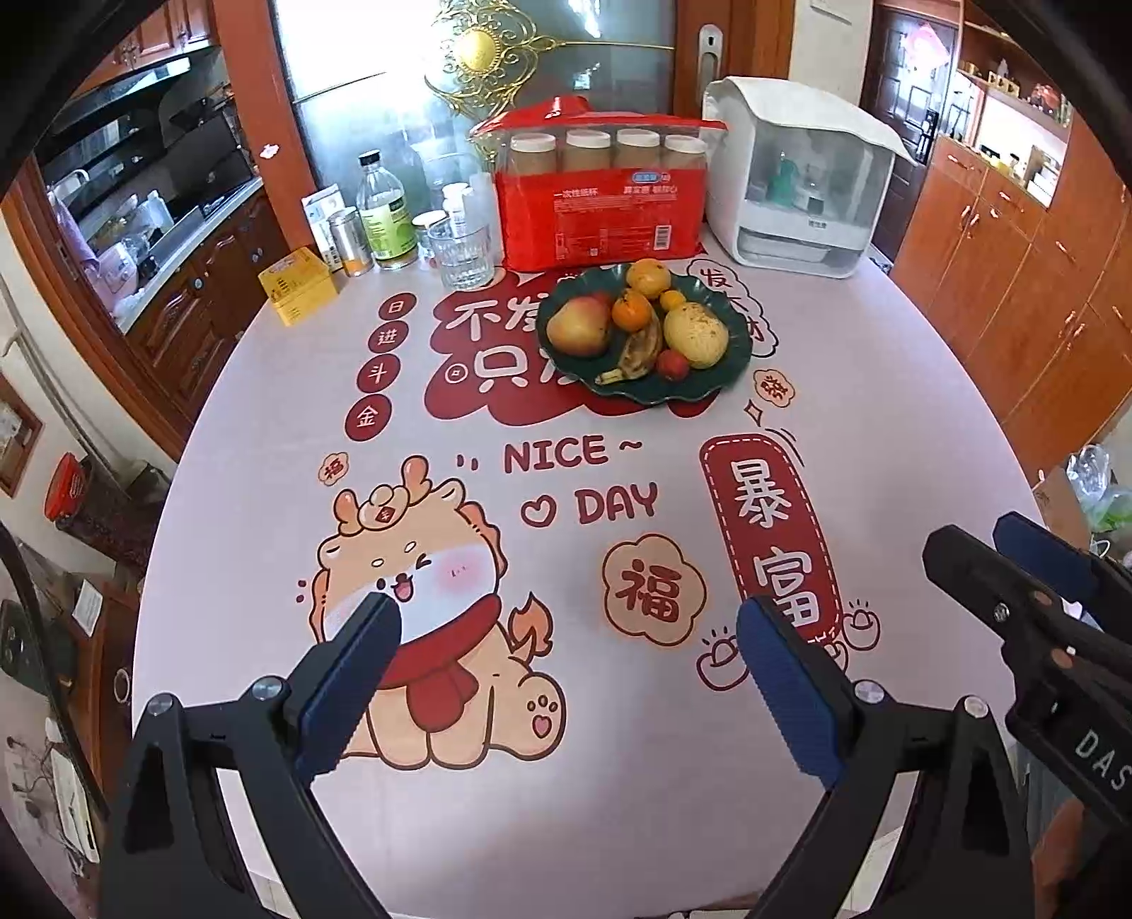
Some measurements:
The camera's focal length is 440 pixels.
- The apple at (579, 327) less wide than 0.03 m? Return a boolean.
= false
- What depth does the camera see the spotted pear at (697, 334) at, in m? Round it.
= 0.40
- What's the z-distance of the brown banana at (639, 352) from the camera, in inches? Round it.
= 16
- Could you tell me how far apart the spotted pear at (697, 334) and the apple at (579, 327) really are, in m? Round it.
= 0.12
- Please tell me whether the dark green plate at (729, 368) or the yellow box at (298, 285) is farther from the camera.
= yellow box
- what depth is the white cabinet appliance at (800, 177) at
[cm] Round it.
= 43
